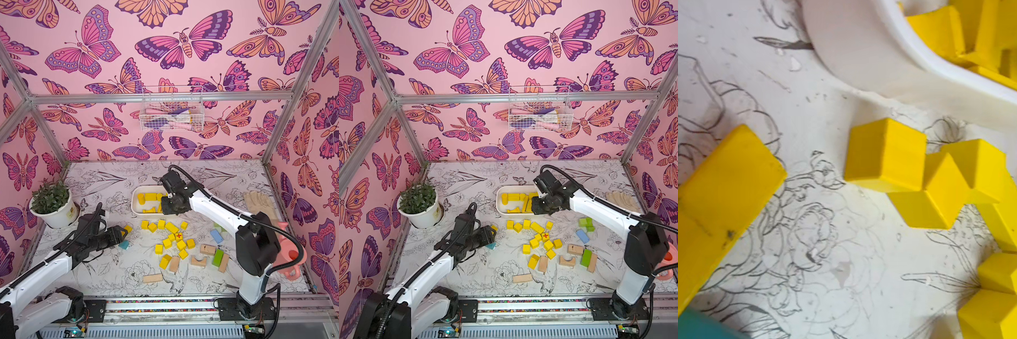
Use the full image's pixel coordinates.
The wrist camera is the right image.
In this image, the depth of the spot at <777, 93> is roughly 0.179 m.
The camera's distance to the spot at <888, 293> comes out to 0.214 m.
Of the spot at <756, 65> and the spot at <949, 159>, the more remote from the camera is the spot at <949, 159>.
